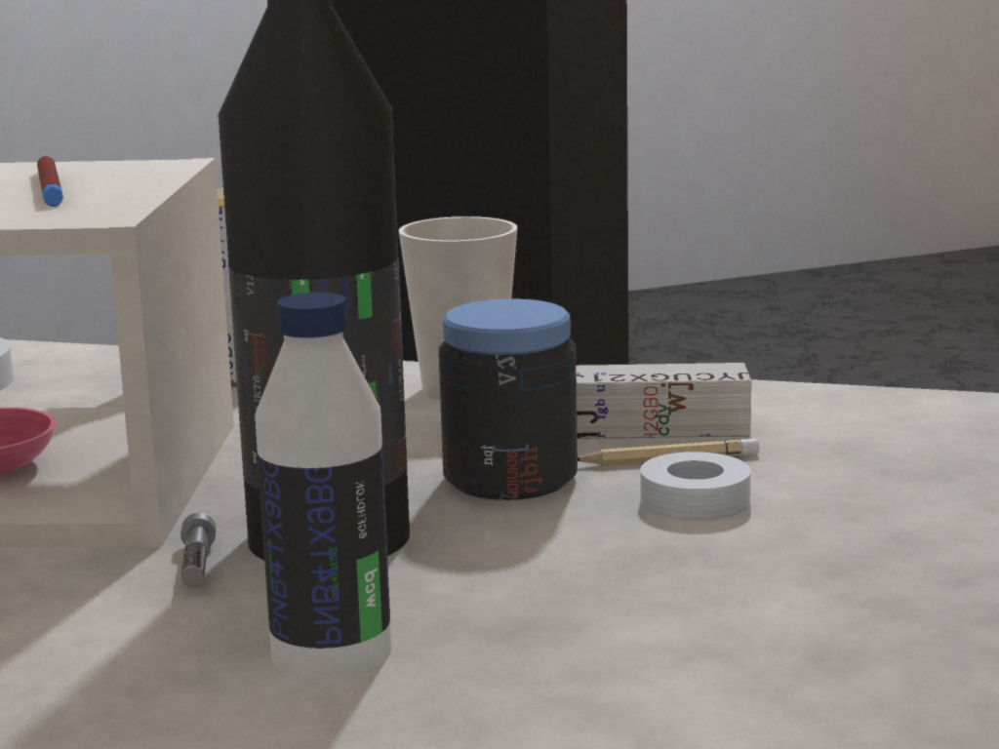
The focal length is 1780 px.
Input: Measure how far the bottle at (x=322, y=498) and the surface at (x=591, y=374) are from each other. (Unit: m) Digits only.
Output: 0.376
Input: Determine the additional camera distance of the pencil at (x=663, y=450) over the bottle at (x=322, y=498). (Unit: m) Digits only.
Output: 0.291
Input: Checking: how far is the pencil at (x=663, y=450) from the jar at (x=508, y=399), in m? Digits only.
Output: 0.125
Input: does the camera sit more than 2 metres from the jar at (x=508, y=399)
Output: no
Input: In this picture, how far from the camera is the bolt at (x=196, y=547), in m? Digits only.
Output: 0.919
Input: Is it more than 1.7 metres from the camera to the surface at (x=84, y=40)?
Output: yes
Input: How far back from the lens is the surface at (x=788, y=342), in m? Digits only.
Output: 3.975
